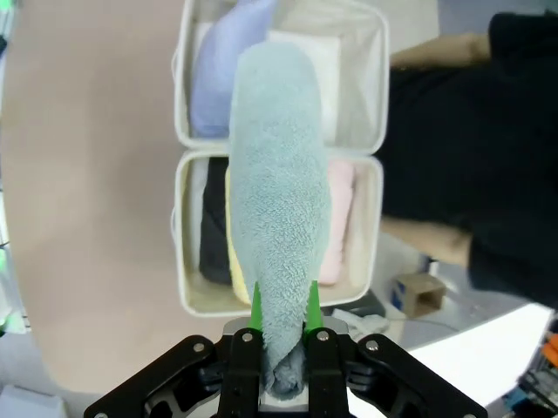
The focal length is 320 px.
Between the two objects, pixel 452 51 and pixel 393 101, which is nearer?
pixel 452 51

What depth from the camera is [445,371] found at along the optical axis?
87.5cm

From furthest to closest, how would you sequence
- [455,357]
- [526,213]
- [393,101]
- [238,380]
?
[455,357] > [393,101] > [526,213] > [238,380]

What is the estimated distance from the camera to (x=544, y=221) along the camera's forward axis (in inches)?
11.90

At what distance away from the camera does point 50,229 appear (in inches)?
17.90

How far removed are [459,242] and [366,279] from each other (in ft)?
0.622

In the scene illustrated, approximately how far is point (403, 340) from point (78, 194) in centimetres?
206.6

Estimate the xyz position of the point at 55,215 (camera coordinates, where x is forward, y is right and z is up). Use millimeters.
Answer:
(453, -389, 2)

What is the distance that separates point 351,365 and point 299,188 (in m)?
0.086

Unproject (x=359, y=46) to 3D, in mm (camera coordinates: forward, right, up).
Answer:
(445, 128, 273)

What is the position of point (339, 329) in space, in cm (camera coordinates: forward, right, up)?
(11.2, 2.2, -4.2)

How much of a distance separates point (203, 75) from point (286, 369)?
1.305ft

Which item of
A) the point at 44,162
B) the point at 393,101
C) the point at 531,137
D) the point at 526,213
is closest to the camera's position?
the point at 531,137

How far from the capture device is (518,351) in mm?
1044

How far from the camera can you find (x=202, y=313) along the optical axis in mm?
410

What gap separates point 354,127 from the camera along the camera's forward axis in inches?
18.93

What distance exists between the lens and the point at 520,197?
0.333m

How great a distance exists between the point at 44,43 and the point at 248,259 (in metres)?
0.555

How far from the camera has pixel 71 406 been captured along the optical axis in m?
1.471

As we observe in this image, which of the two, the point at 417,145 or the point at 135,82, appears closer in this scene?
the point at 135,82

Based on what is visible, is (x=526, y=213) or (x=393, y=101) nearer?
(x=526, y=213)

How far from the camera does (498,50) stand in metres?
0.321

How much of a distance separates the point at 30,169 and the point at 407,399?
0.597 meters
